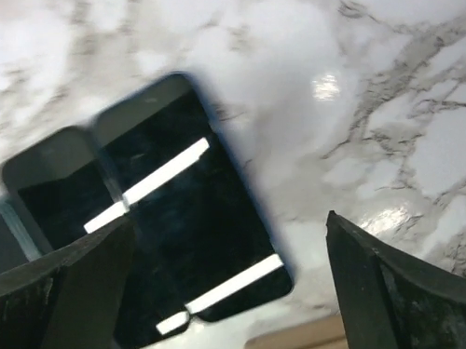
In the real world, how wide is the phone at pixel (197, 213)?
Best guess: 0.070 meters.
